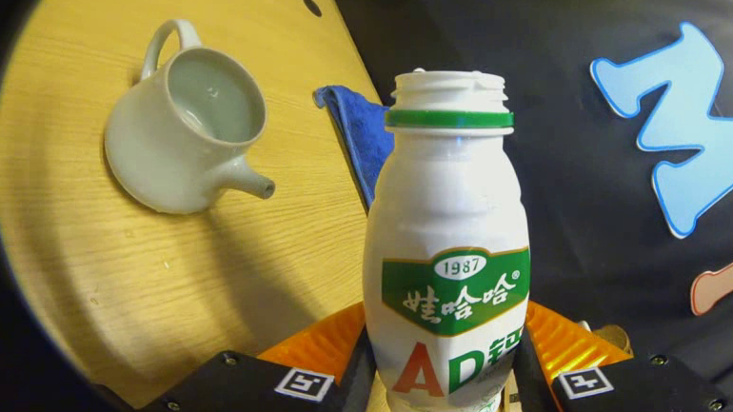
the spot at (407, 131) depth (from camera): 79 mm
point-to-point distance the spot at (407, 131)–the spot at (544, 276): 475 mm
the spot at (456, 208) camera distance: 76 mm
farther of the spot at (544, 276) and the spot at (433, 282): the spot at (544, 276)
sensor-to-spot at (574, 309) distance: 413 mm
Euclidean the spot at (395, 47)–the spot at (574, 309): 634 mm
